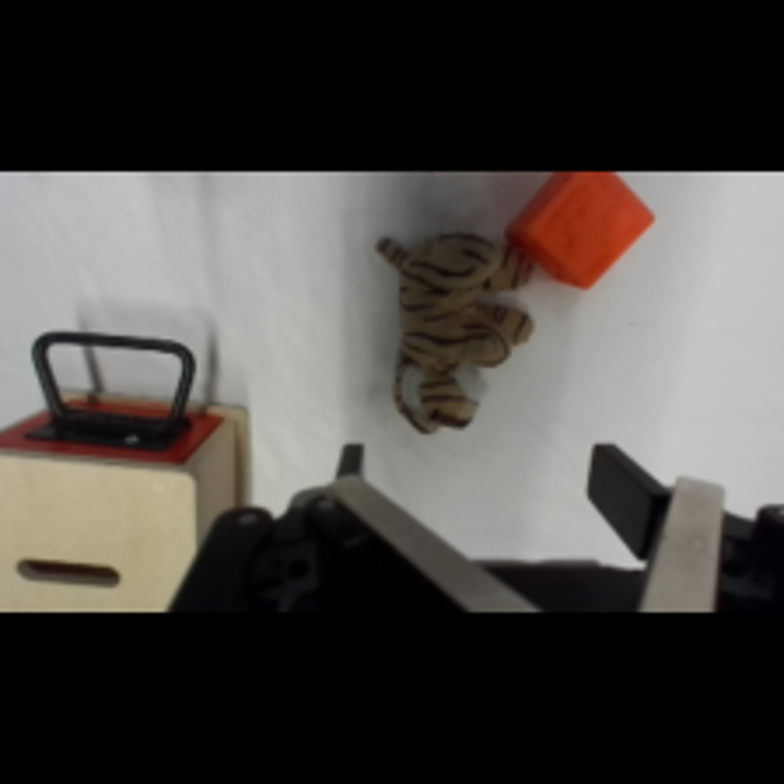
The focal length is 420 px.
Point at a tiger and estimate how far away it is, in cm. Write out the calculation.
Pixel: (449, 327)
Endpoints: (454, 235), (472, 413)
Size in pixels = √((472 − 454)² + (413 − 235)²) = 179 px
Actual size ≈ 11.2 cm
Distance from the camera = focal length × actual size / size in pixels = 420 × 11.2 / 179 = 26.3 cm
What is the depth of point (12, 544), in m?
0.257
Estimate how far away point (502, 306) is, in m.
0.308
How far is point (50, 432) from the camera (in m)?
0.268
